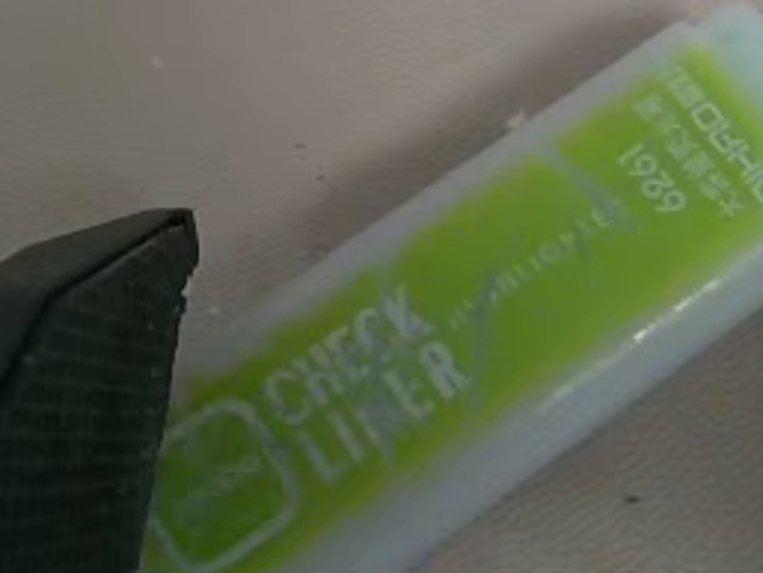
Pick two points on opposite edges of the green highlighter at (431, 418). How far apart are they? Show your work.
Physical span ≈ 2.5 cm
Edge pixels: (319, 265), (494, 504)
Span in pixels = √((494 - 319)² + (504 - 265)²) = 296 px
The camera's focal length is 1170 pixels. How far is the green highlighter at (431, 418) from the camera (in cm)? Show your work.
Depth = focal length · physical span / span in pixels = 1170 · 2.5 / 296 = 9.9 cm
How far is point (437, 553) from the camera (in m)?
0.099
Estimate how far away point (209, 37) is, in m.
0.117
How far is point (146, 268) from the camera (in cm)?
8.6
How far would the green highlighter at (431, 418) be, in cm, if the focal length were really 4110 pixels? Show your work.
Depth = focal length · physical span / span in pixels = 4110 · 2.5 / 296 = 34.7 cm
